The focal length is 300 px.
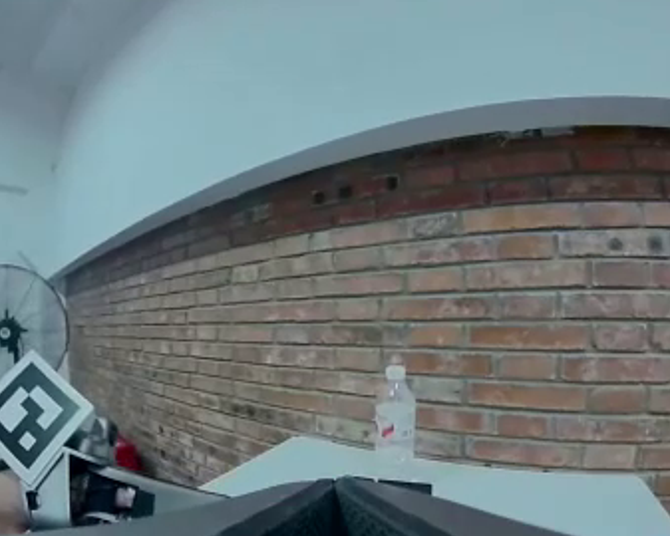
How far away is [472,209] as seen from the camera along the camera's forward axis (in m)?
0.610

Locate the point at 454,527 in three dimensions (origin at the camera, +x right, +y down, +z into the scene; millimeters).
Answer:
(33, 68, 59)

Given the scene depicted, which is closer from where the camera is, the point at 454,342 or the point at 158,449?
the point at 454,342

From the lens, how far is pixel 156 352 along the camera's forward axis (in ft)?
3.663

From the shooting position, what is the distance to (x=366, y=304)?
0.688 m

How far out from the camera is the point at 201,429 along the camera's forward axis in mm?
921

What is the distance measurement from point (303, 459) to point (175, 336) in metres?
0.738

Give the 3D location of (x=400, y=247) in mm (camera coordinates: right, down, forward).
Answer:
(146, -49, 672)

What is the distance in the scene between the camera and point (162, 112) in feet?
3.437

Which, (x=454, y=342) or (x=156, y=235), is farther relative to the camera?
(x=156, y=235)

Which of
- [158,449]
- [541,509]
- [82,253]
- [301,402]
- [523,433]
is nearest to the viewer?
[541,509]

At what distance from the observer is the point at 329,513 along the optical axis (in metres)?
0.082

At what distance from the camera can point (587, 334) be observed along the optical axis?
18.11 inches

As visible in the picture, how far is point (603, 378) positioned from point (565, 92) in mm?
515

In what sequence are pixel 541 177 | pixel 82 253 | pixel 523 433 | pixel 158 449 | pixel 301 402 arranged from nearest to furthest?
pixel 523 433 → pixel 541 177 → pixel 301 402 → pixel 158 449 → pixel 82 253

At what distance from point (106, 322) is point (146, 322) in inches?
19.92

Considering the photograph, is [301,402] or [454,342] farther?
[301,402]

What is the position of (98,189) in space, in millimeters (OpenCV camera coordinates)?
(-1184, -449, 1320)

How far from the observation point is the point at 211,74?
2.983 ft

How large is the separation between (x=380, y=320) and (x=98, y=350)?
1.745m

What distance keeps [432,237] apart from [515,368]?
32.0 centimetres

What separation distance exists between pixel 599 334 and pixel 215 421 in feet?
3.576

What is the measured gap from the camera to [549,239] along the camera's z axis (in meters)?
0.526
